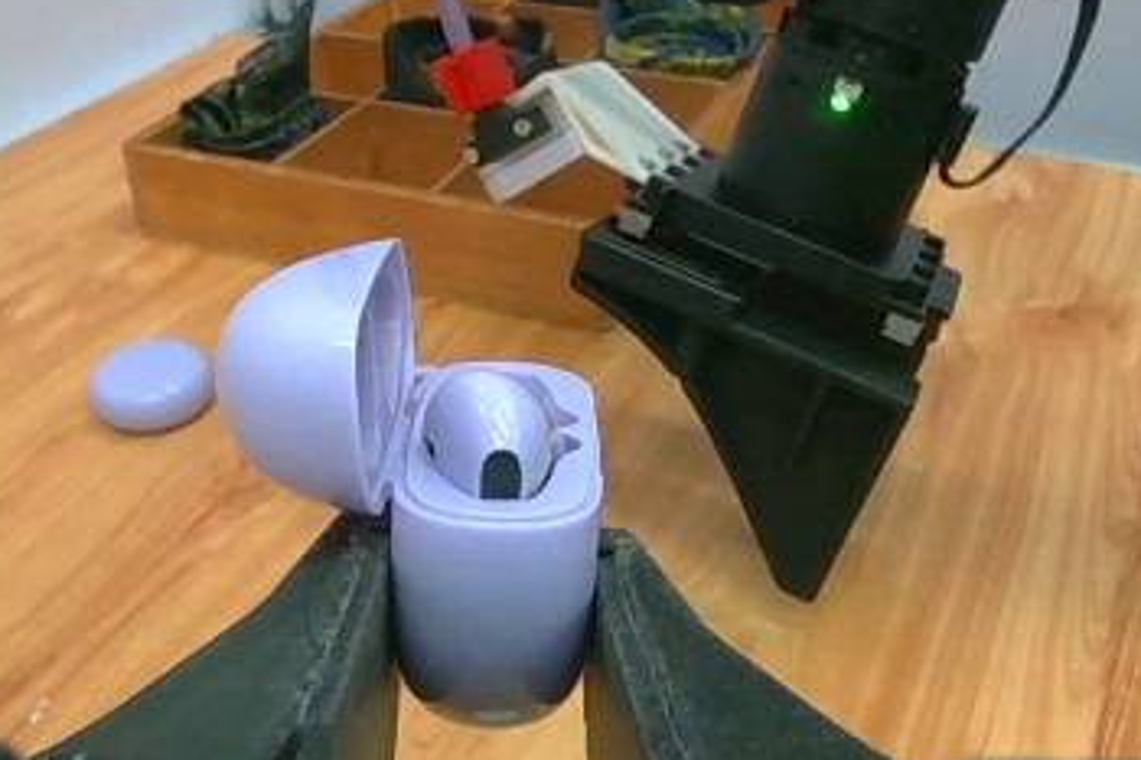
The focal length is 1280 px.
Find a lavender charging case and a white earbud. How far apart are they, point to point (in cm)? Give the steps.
Lavender charging case: pixel (324, 389), depth ≈ 11.6 cm
White earbud: pixel (490, 428), depth ≈ 13.0 cm
Gap across the image ≈ 1.6 cm
Depth gap = 13.0 - 11.6 = 1.4 cm
Distance = √(gap across the image² + depth gap²) = √(1.6² + 1.4²) = 2.1 cm
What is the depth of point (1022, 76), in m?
0.750
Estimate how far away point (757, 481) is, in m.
0.373
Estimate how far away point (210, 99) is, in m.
0.620
